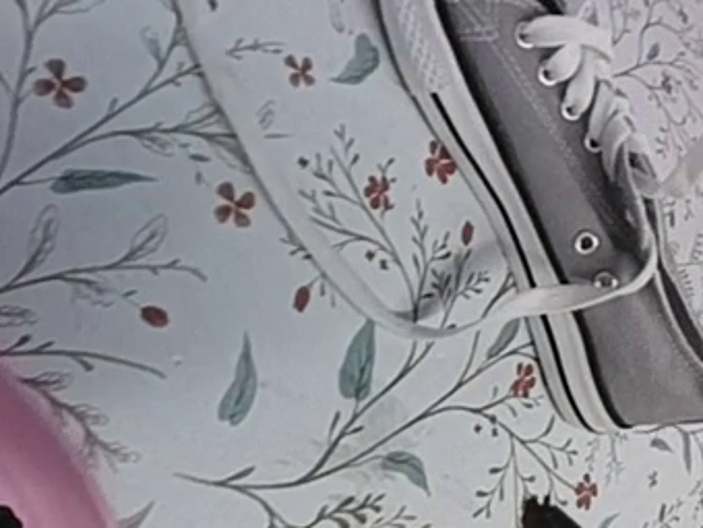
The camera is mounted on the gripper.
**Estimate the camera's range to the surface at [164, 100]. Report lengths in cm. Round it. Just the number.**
20

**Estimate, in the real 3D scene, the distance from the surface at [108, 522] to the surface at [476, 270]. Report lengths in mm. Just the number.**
173

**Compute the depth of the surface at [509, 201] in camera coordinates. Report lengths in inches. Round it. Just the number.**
10

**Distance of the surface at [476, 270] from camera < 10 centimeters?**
No

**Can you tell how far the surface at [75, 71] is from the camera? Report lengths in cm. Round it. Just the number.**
18

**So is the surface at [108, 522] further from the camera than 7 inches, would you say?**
No

